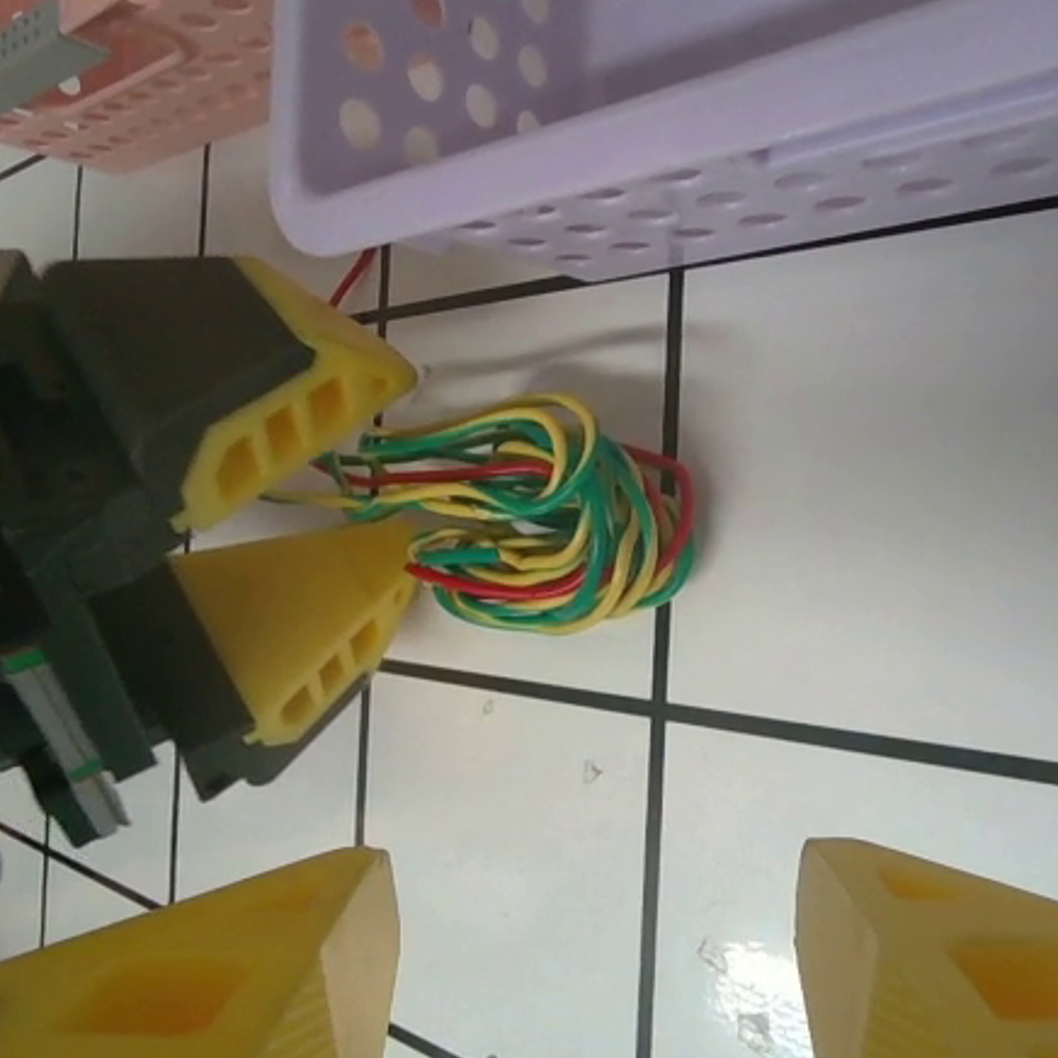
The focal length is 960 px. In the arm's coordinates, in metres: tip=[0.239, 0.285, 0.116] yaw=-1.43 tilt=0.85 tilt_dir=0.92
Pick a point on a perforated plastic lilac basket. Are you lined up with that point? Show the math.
Perforated plastic lilac basket: at (976, 69)
Going straight down, the gripper lands at: (954, 767)
Gap right in the image ≈ 0.035 m
Gap up in the image ≈ 0.081 m
Image right, in the arm's axes = (cos(yaw), sin(yaw)) = (cos(-1.43), sin(-1.43)) = (0.140, -0.990)
Image up, in the arm's axes = (-sin(yaw), cos(yaw)) = (0.990, 0.140)
Move = gap right × image right + gap up × image up = 0.035 × (0.140, -0.990) + 0.081 × (0.990, 0.140) = (0.085, -0.023) m
Target = tip + move = (0.239, 0.285) + (0.085, -0.023) = (0.324, 0.262) m
Length of the move = √(0.085² + (-0.023)²) = 0.088 m
Lined up (within 0.02 m)? 0.088 ≥ 0.02, so no
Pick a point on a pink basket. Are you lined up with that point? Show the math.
Pink basket: at (178, 18)
Going straight down, the gripper lands at: (954, 767)
Gap right in the image ≈ -0.153 m
Gap up in the image ≈ 0.178 m
Image right, in the arm's axes = (cos(yaw), sin(yaw)) = (cos(-1.43), sin(-1.43)) = (0.140, -0.990)
Image up, in the arm's axes = (-sin(yaw), cos(yaw)) = (0.990, 0.140)
Move = gap right × image right + gap up × image up = -0.153 × (0.140, -0.990) + 0.178 × (0.990, 0.140) = (0.155, 0.176) m
Target = tip + move = (0.239, 0.285) + (0.155, 0.176) = (0.394, 0.461) m
Length of the move = √(0.155² + 0.176²) = 0.235 m
Lined up (within 0.02 m)? 0.235 ≥ 0.02, so no
